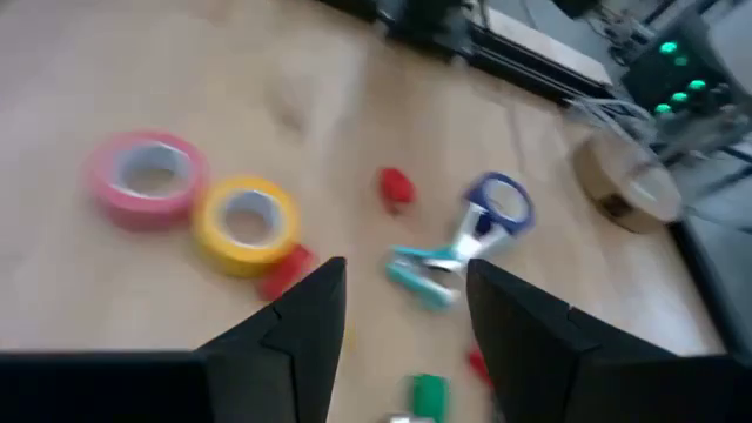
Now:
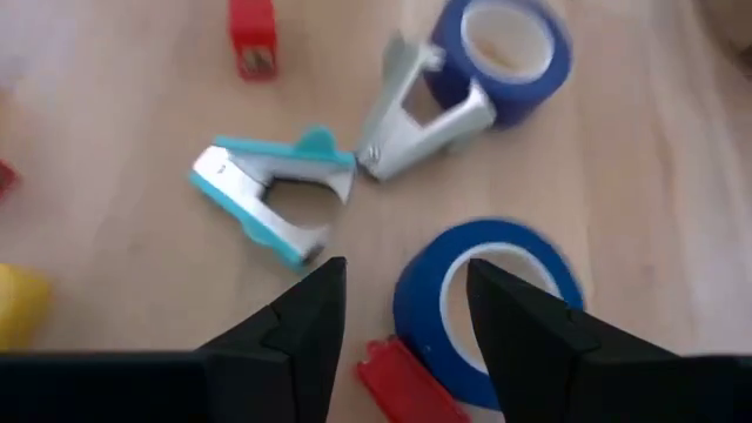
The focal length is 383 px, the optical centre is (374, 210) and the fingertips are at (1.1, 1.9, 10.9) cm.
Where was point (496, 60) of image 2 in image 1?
[502, 210]
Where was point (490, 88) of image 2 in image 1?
[505, 224]
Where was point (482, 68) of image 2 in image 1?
[500, 215]
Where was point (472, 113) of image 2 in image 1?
[500, 236]
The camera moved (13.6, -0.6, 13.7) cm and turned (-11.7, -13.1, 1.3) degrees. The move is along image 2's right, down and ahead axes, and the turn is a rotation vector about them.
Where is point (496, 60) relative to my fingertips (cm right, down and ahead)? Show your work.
Same point in image 1: (502, 210)
Lens distortion: small
With the camera's turn undone = (502, 210) rotated by (11.7, 13.1, -1.3) degrees = (613, 121)
Shift in x = 613 - 496 = 117 px
Pixels from centre = 613 - 374 = 239 px
Depth = (focal length × move right - pixels from centre × move ahead) / shift = (383 × 13.6 - 239 × 13.7) / 117 = (5208.8 - 3274.3) / 117 = 1934.5 / 117 = 16.5 cm
Right of the camera = (x - centre x) × depth / focal length = (496 - 374) × 16.5 / 383 = 5.3 cm
Down from the camera = (y - centre y) × depth / focal length = (60 - 210) × 16.5 / 383 = -6.5 cm
From the fingertips = (right, down, depth) - fingertips = (5.3, -6.5, 16.5) - (1.1, 1.9, 10.9) = (4.2, -8.4, 5.6) cm
Is that point where the fingertips would close? no
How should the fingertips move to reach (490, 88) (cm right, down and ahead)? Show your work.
Same point in image 1: (505, 224)
Lens distortion: small
With the camera's turn undone = (505, 224) rotated by (11.7, 13.1, -1.3) degrees = (616, 137)
Shift in x = 616 - 490 = 126 px
Pixels from centre = 616 - 374 = 242 px
Depth = (focal length × move right - pixels from centre × move ahead) / shift = (383 × 13.6 - 242 × 13.7) / 126 = (5208.8 - 3315.4) / 126 = 1893.4 / 126 = 15.0 cm
Right of the camera = (x - centre x) × depth / focal length = (490 - 374) × 15.0 / 383 = 4.5 cm
Down from the camera = (y - centre y) × depth / focal length = (88 - 210) × 15.0 / 383 = -4.8 cm
From the fingertips = (right, down, depth) - fingertips = (4.5, -4.8, 15.0) - (1.1, 1.9, 10.9) = (3.4, -6.7, 4.1) cm
Is that point where the fingertips would close? no
